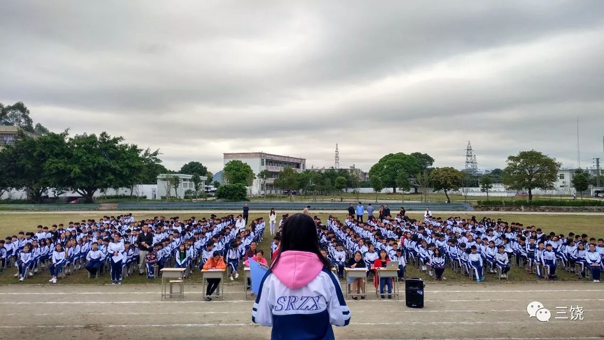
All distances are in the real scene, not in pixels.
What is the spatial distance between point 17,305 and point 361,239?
10128mm

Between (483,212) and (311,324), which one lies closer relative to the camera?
(311,324)

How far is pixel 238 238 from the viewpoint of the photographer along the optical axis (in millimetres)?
15602

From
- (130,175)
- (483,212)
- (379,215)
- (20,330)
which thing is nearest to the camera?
(20,330)

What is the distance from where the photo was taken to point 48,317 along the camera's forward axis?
934 cm

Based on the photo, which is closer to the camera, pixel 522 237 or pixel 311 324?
pixel 311 324

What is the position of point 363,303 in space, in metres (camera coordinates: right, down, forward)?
(1.51, 3.31, 10.57)

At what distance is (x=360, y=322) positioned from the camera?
349 inches

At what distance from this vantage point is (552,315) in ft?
31.0

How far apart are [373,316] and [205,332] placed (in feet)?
11.8

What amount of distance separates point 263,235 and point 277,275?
21.8 m

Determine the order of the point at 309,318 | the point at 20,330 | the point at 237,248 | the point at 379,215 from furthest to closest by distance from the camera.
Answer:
the point at 379,215 → the point at 237,248 → the point at 20,330 → the point at 309,318

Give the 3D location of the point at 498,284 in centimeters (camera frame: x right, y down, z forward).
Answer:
(600, 350, 1308)

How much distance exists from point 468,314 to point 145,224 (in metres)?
13.9

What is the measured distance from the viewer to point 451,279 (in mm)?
13828

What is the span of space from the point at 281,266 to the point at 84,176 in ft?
164

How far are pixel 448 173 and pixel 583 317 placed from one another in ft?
142

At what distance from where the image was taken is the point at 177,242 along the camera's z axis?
15.7m

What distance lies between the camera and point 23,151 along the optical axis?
4912cm

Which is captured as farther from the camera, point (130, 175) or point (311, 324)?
point (130, 175)

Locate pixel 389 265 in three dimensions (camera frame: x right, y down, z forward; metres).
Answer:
(2.31, 2.53, 11.31)

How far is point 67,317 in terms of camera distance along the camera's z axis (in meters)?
9.32

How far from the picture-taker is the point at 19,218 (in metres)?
34.5
